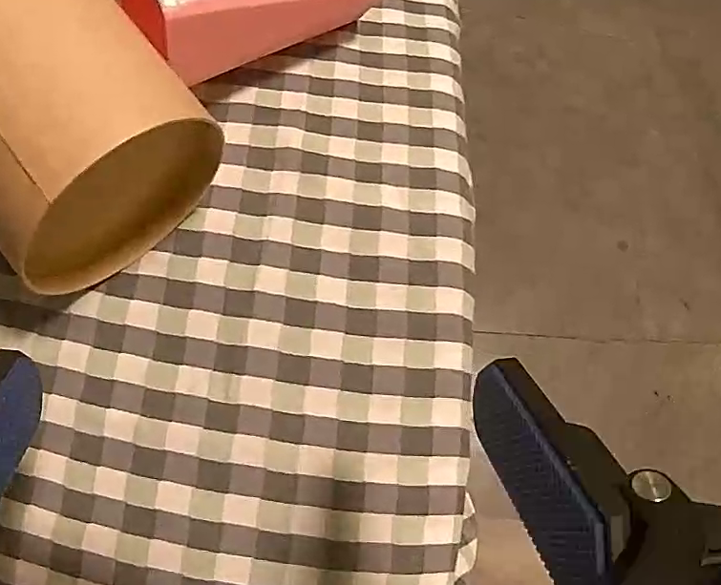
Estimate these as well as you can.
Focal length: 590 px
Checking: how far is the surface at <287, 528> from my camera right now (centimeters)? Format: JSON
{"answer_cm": 16.6}
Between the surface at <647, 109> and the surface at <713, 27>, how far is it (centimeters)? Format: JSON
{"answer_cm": 43.5}
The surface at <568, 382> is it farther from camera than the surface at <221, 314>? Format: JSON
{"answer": true}
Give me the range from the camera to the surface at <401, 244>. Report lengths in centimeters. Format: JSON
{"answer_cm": 20.5}
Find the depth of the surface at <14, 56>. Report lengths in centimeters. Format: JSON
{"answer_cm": 12.4}
